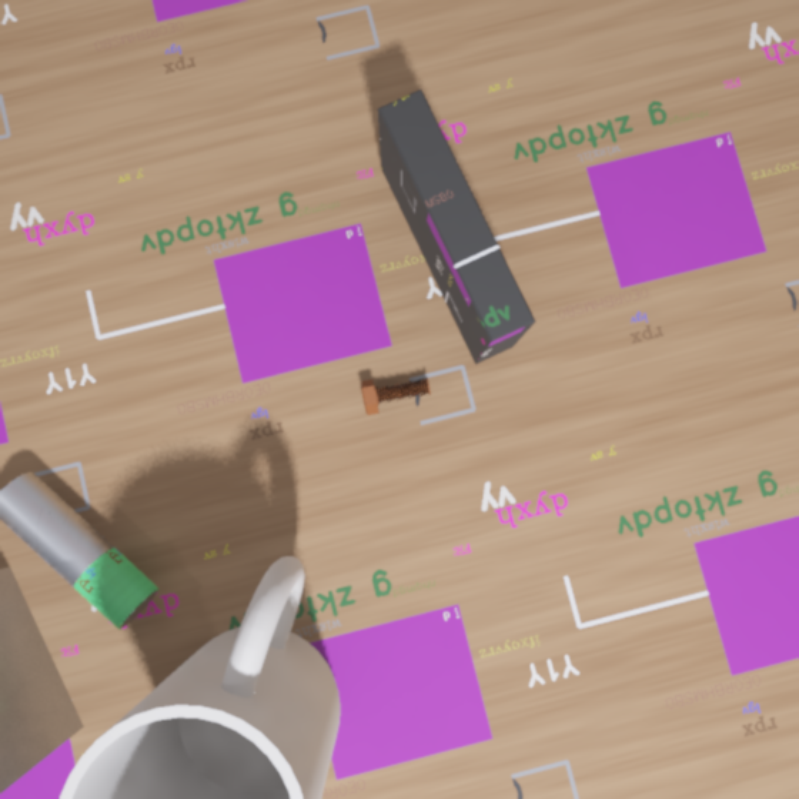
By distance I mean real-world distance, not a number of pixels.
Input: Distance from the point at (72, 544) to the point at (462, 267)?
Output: 18 centimeters.
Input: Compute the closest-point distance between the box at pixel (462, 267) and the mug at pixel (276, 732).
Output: 10 centimeters.
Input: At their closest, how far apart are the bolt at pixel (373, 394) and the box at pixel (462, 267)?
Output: 2 centimeters.
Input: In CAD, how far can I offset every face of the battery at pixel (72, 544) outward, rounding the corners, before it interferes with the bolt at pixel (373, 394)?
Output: 11 centimeters.
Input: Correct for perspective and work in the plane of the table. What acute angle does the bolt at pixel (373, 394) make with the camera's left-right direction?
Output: 11 deg.
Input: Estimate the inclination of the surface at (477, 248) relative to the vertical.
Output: 90 deg.
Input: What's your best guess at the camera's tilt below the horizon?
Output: 85 deg.
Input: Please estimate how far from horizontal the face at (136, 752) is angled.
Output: 90 deg.
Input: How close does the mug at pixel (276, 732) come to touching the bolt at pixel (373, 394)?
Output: 7 centimeters.
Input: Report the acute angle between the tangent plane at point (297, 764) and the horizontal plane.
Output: 89 deg.
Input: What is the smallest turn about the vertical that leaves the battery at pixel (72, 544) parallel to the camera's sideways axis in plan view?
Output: 41 deg.
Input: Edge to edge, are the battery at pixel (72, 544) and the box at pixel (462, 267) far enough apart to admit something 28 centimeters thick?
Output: Nope.
